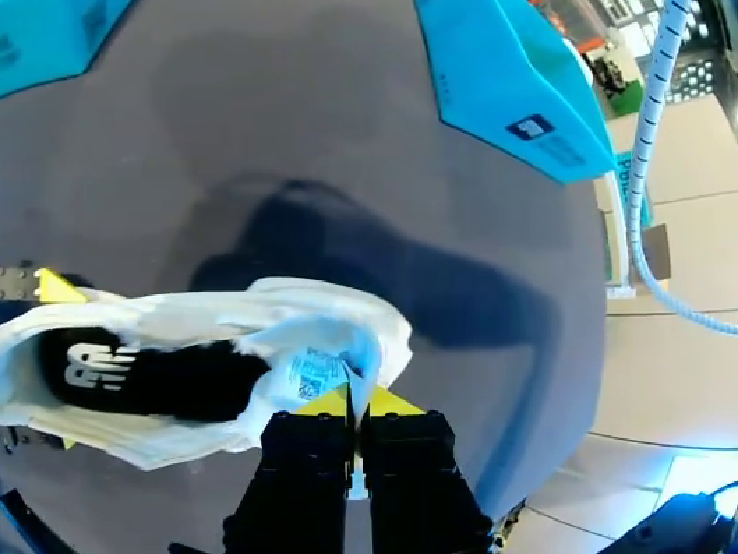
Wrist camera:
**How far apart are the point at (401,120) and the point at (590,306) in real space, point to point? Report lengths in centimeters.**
60.4cm

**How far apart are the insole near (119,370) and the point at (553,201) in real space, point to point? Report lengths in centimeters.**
63.5cm

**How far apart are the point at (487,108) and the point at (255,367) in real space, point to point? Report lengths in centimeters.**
34.6cm

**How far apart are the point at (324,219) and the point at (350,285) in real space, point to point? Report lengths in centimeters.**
5.9cm

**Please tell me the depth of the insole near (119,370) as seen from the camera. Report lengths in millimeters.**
127mm

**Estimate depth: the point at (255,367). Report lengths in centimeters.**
15.8cm

